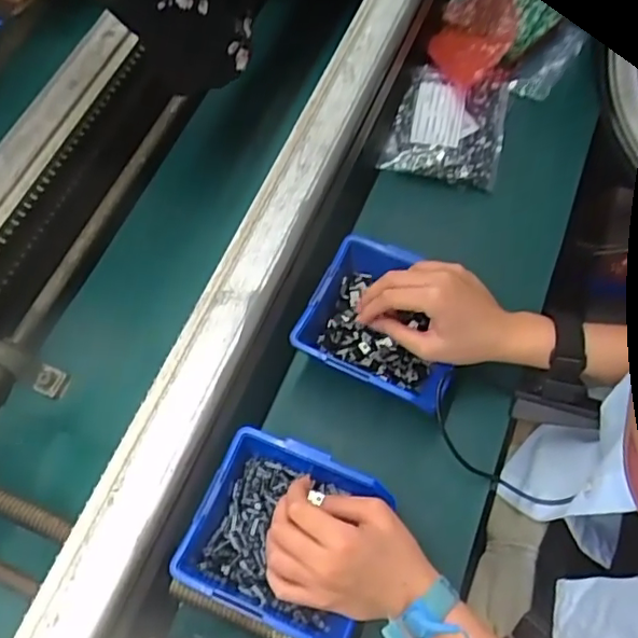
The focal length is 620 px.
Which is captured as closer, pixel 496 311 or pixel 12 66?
pixel 496 311

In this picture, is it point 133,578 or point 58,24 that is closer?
point 133,578

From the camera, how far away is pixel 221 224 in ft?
2.291

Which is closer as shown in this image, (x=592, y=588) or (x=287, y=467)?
(x=592, y=588)

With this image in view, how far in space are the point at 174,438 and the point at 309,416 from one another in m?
0.157

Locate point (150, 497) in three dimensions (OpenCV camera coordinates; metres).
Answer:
(-0.111, 0.118, 0.413)

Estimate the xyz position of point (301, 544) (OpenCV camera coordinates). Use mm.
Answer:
(-12, 150, 416)

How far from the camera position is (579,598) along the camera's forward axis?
0.373 metres

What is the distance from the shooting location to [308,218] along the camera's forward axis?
20.52 inches

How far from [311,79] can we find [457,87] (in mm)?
181

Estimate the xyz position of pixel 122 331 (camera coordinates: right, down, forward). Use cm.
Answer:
(-19.7, 1.2, 62.6)

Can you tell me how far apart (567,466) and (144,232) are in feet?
1.525

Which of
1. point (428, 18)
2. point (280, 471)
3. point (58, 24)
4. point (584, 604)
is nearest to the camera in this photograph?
point (584, 604)

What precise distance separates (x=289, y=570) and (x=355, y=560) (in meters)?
0.045

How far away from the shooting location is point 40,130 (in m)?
0.554

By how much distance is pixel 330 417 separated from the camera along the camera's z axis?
561 millimetres

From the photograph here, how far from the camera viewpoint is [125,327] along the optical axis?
630mm

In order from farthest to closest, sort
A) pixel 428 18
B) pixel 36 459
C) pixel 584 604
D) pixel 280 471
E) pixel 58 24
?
pixel 58 24, pixel 428 18, pixel 36 459, pixel 280 471, pixel 584 604

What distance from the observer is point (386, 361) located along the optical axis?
0.552 meters

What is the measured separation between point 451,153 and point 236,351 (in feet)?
1.072

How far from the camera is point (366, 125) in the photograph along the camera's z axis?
0.593 meters

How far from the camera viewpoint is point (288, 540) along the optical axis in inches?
16.54

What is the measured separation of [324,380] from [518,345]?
170mm
